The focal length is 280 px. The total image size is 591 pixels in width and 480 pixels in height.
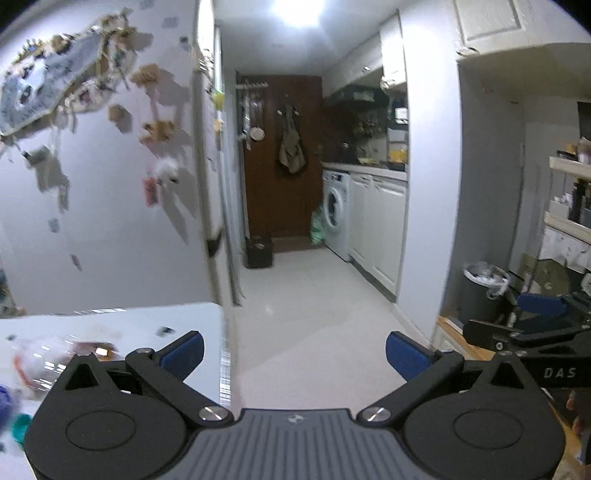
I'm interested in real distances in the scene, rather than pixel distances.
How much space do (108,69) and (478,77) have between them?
1539 mm

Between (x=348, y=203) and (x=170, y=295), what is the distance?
1791 mm

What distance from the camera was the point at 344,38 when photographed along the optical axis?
60.29 inches

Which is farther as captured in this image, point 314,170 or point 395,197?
point 314,170

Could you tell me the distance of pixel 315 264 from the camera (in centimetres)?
261.0

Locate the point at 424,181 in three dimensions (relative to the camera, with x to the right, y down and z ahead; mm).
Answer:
(668, -455, 1271)

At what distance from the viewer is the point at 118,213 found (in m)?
0.867

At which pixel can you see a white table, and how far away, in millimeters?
(148,318), 454 millimeters

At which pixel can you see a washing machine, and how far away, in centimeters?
(336,214), 260.4 centimeters

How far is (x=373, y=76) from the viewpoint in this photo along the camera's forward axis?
5.658 ft

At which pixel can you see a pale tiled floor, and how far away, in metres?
[314, 295], 2.068 metres

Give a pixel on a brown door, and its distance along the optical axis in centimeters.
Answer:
[281, 166], 292.5 centimeters

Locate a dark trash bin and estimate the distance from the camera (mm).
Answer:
(482,295), 1040 mm

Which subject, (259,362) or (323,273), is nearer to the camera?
(259,362)

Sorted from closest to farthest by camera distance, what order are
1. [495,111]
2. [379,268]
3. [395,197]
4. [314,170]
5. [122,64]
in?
[122,64], [495,111], [395,197], [379,268], [314,170]

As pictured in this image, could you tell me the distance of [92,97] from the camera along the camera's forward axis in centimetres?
66.3

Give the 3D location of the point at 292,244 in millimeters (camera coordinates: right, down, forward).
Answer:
(-34, -282, 3134)

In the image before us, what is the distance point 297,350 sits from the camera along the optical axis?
149.0 centimetres

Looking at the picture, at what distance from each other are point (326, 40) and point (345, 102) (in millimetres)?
758

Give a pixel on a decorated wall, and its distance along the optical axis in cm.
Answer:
[92, 166], 77.3 cm

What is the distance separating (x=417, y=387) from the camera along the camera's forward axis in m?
0.070

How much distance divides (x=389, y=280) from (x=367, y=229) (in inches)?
18.26

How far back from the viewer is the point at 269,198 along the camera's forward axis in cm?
302.5
